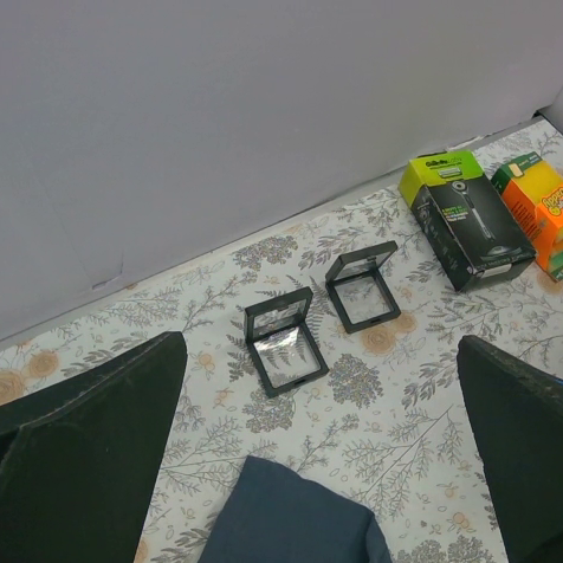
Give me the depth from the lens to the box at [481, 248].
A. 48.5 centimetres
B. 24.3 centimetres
A
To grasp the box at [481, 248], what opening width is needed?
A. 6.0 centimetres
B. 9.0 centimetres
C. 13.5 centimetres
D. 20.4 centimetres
B
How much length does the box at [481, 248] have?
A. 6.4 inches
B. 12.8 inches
A
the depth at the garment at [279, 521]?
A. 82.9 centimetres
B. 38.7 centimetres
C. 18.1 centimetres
B
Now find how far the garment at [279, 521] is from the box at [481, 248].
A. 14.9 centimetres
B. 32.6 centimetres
B
